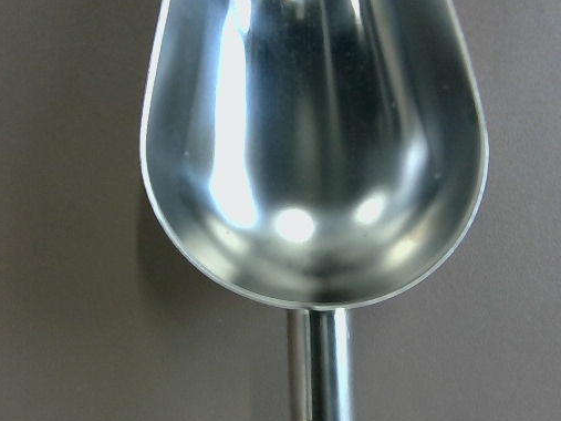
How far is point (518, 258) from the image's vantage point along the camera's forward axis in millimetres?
193

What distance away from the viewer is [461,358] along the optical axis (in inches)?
7.58

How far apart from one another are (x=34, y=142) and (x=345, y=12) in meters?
0.116

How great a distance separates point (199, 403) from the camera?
0.610ft

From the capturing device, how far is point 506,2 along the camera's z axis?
191 mm

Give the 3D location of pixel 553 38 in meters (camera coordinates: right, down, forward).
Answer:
(0.100, -0.063, 0.193)

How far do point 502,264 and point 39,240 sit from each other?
0.558 feet

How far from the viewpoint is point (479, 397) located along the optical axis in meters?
0.193

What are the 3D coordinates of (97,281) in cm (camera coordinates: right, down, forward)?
(-6.6, 2.6, 18.3)

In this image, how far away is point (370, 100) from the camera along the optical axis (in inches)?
6.24

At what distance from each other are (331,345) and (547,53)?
0.435 feet

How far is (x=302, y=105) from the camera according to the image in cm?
15.8

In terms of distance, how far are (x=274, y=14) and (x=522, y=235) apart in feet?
0.393

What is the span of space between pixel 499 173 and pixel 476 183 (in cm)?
4.9

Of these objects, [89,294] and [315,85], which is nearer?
[315,85]

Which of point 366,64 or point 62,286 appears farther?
point 62,286

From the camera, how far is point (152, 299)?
7.25 inches

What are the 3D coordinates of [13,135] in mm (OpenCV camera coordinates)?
(-95, -27, 180)

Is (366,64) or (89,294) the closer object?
(366,64)

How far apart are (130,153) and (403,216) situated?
0.322 ft

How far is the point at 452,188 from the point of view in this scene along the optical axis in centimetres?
15.1
